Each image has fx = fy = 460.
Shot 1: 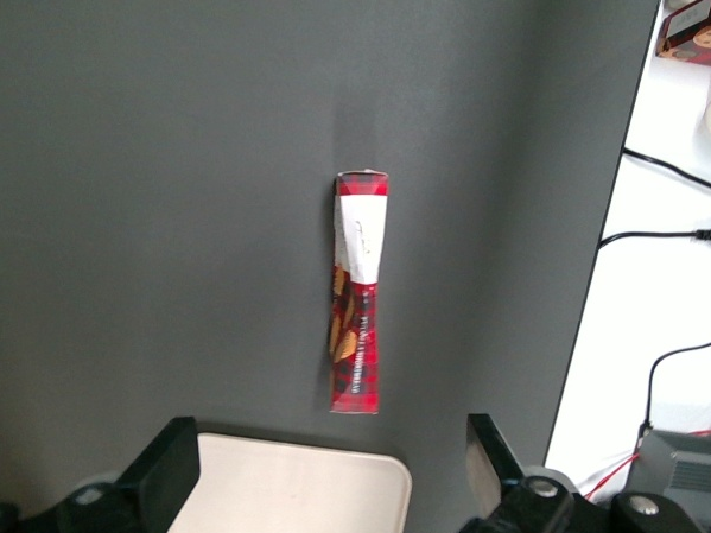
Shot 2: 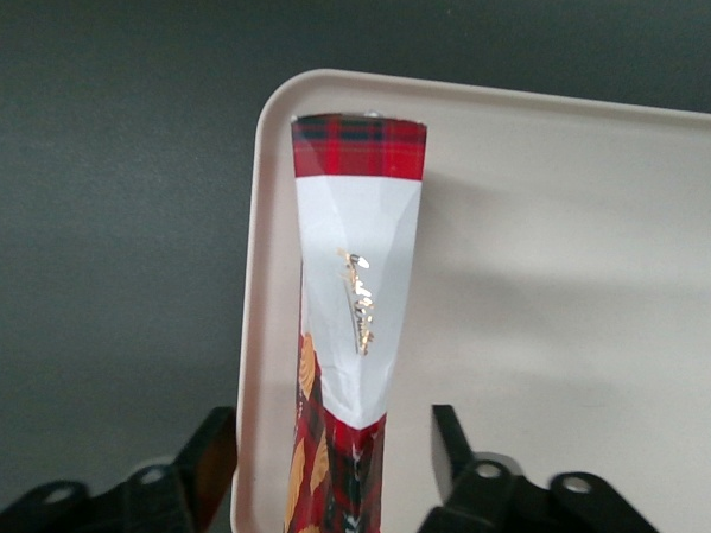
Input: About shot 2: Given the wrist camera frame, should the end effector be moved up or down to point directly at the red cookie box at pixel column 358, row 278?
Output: up
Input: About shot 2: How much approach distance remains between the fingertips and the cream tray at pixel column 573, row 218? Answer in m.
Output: 0.093
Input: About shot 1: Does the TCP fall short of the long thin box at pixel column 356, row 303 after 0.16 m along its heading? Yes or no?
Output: Yes.
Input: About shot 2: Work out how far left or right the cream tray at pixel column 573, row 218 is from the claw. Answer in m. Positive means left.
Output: -0.125
